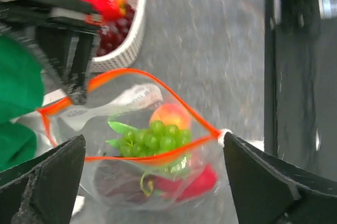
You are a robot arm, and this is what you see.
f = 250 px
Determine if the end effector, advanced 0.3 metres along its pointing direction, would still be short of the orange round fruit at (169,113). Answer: No.
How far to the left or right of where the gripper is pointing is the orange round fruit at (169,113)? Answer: 2.0 centimetres right.
